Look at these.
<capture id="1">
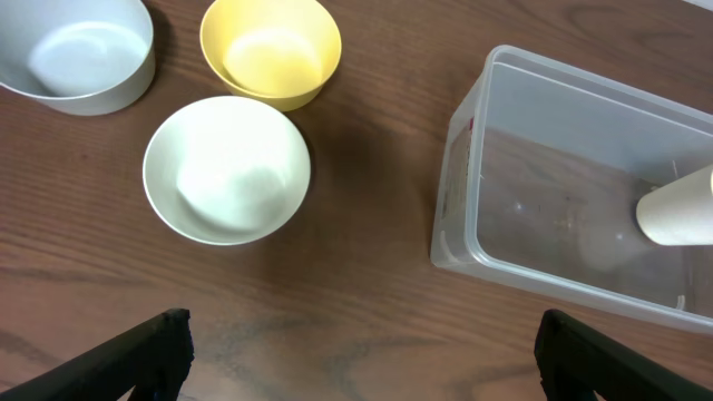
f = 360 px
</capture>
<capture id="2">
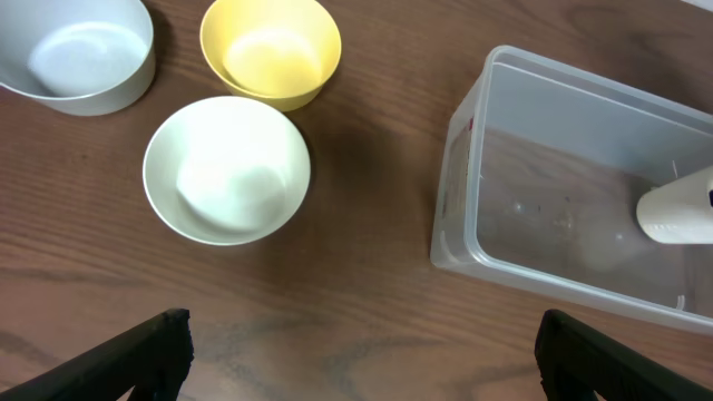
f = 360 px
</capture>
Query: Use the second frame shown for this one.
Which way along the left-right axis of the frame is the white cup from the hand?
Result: left
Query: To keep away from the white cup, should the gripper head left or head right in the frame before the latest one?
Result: left
